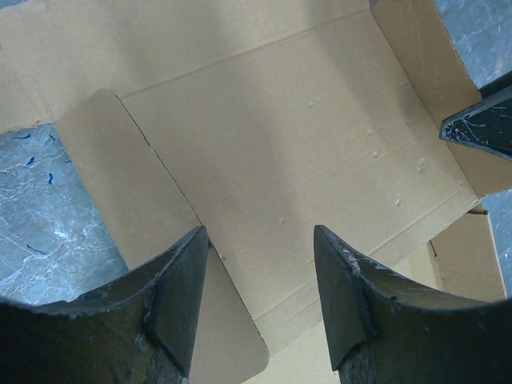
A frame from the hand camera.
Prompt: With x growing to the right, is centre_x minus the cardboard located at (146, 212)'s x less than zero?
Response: No

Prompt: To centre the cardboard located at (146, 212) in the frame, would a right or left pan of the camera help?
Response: Left

